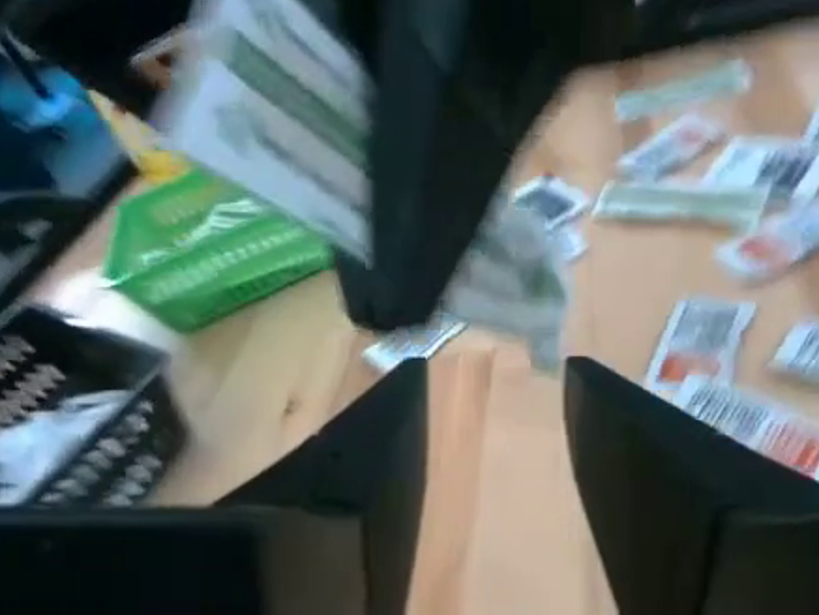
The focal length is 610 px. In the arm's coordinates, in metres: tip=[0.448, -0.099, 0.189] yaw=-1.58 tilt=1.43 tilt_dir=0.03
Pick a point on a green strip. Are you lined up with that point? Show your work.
Green strip: at (325, 126)
Spot straight below the gripper: (500, 389)
Gap right in the picture ≈ -0.017 m
Gap up in the picture ≈ 0.001 m
Picture right, in the arm's axes = (cos(yaw), sin(yaw)) = (cos(-1.58), sin(-1.58)) = (-0.009, -1.000)
Picture up, in the arm's axes = (-sin(yaw), cos(yaw)) = (1.000, -0.009)
Move = gap right × picture right + gap up × picture up = -0.017 × (-0.009, -1.000) + 0.001 × (1.000, -0.009) = (0.001, 0.017) m
New position = tip + move = (0.448, -0.099) + (0.001, 0.017) = (0.449, -0.082) m
Length of the move = √(0.001² + 0.017²) = 0.017 m
Lined up (within 0.02 m)? 0.017 < 0.02, so yes
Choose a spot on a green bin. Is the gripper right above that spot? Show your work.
Green bin: at (208, 250)
Spot straight below the gripper: (500, 389)
Gap right in the picture ≈ -0.162 m
Gap up in the picture ≈ 0.226 m
Picture right, in the arm's axes = (cos(yaw), sin(yaw)) = (cos(-1.58), sin(-1.58)) = (-0.009, -1.000)
Picture up, in the arm's axes = (-sin(yaw), cos(yaw)) = (1.000, -0.009)
Move = gap right × picture right + gap up × picture up = -0.162 × (-0.009, -1.000) + 0.226 × (1.000, -0.009) = (0.227, 0.160) m
New position = tip + move = (0.448, -0.099) + (0.227, 0.160) = (0.675, 0.061) m
Length of the move = √(0.227² + 0.160²) = 0.278 m
Lined up (within 0.02 m)? 0.278 ≥ 0.02, so no
